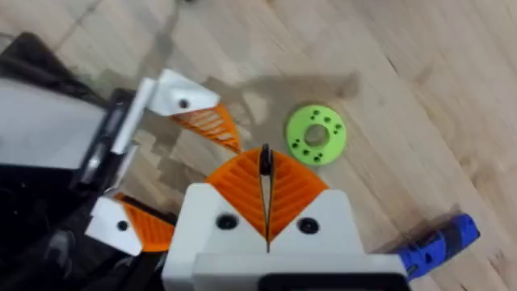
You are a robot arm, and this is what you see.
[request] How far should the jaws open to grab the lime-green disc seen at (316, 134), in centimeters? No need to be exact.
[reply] around 9cm
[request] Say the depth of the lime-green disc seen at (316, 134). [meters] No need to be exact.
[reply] around 0.45m
